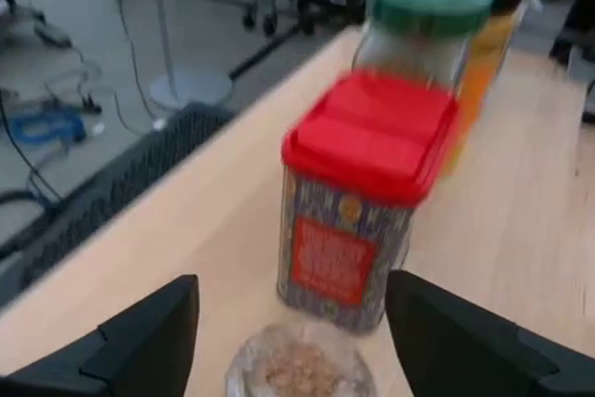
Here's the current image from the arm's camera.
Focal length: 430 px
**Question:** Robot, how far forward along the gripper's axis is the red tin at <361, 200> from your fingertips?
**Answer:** 1.4 in

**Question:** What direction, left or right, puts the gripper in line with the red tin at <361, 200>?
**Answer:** right

